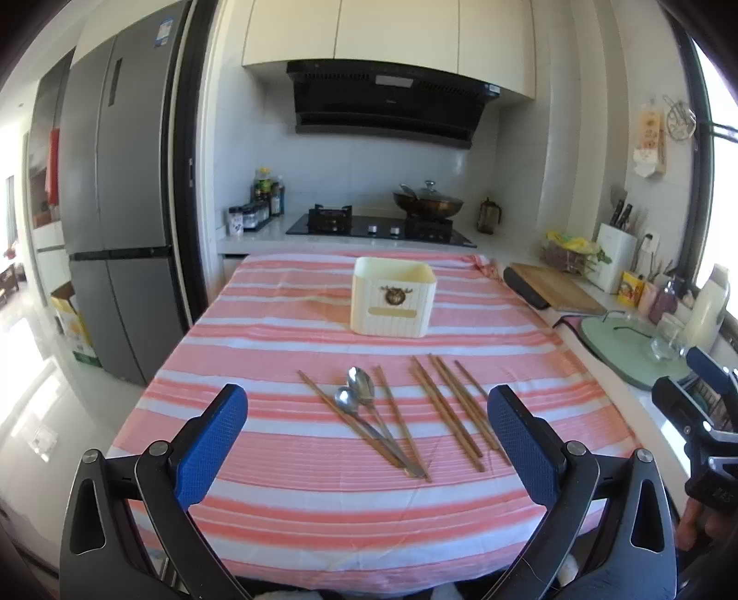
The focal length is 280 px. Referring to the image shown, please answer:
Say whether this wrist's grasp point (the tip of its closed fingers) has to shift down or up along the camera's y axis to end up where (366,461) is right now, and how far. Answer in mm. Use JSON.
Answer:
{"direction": "down", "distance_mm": 159}

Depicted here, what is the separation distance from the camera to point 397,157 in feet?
4.352

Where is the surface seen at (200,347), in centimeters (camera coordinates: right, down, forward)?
(-32.2, 8.1, 48.3)

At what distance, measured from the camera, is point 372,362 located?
0.499m

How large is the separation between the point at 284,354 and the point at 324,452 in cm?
21.9

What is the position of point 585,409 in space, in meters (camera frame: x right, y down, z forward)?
(0.403, 0.192, 0.385)

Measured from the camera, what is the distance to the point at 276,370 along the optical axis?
456mm

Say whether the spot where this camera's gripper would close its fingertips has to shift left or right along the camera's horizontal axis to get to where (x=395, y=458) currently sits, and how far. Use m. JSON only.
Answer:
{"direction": "right", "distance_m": 0.038}

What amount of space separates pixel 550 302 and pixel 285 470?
701 mm

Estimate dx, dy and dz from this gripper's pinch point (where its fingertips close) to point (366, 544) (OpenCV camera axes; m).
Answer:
(0.000, 0.209, 0.085)

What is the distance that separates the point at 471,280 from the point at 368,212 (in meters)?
0.785

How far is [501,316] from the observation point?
679mm

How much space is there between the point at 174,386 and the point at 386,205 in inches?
52.09

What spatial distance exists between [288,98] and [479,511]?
1673mm

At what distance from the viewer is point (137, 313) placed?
0.971 metres

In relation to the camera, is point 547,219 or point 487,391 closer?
point 487,391

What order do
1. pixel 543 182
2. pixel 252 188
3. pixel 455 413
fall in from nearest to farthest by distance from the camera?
pixel 455 413 < pixel 543 182 < pixel 252 188

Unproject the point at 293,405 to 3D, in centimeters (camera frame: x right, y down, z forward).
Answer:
(-10.9, 14.7, 39.4)

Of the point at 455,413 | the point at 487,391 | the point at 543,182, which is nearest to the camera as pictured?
the point at 455,413

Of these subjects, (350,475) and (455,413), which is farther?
(455,413)

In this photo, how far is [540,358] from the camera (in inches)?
20.83

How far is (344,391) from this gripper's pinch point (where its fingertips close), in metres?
0.283

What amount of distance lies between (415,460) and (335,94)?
1343mm

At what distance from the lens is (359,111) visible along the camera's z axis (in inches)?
42.77

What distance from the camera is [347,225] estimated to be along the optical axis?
1161mm

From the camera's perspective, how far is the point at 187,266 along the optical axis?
87.6 cm

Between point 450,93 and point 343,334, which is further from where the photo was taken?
point 450,93
